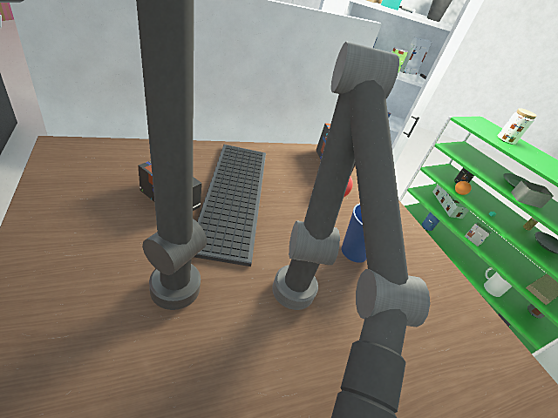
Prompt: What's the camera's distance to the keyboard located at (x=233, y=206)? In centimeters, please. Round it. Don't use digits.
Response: Seventy-four centimetres.

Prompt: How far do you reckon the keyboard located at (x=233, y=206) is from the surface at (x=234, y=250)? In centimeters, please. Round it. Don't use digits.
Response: Thirteen centimetres.

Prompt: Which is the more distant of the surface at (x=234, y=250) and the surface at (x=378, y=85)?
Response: The surface at (x=234, y=250).

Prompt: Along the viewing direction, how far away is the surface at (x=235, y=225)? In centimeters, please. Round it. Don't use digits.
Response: Seventy centimetres.

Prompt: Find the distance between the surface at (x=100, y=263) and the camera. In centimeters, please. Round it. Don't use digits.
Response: Fifty-seven centimetres.

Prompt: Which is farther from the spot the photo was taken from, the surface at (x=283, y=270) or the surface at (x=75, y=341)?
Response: The surface at (x=283, y=270).

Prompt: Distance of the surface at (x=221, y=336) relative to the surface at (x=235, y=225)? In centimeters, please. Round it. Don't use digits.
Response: Twenty-five centimetres.

